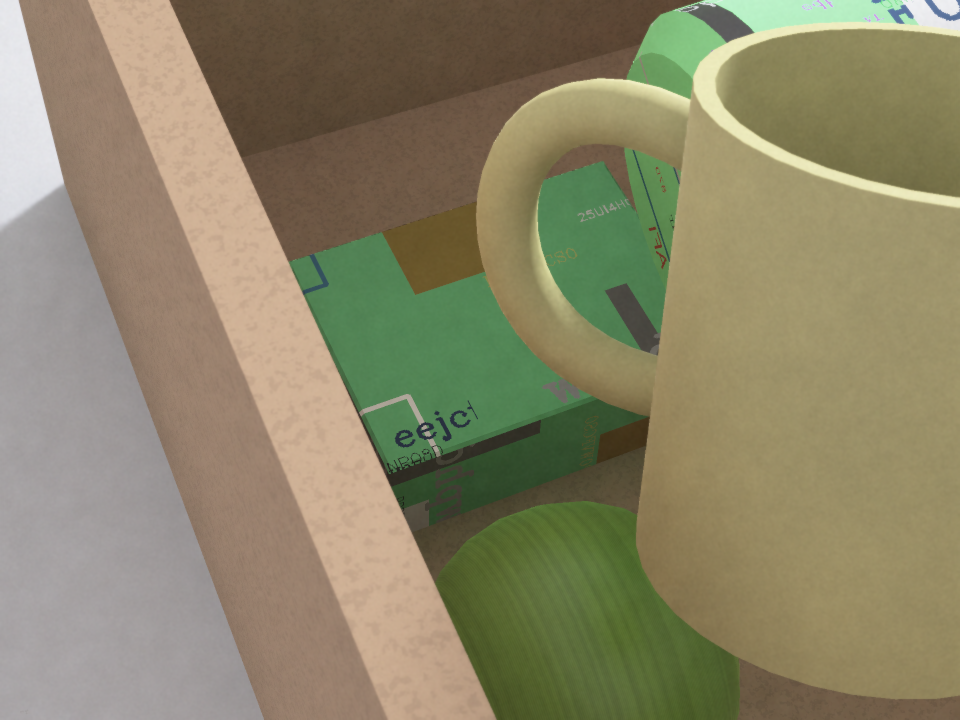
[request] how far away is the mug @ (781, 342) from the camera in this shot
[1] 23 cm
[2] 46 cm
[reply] [1]
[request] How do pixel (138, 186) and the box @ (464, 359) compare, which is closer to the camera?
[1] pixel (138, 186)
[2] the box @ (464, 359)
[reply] [1]
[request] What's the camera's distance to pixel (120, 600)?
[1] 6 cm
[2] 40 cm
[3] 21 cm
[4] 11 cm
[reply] [2]
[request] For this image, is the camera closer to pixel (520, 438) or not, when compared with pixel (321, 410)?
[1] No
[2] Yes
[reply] [1]
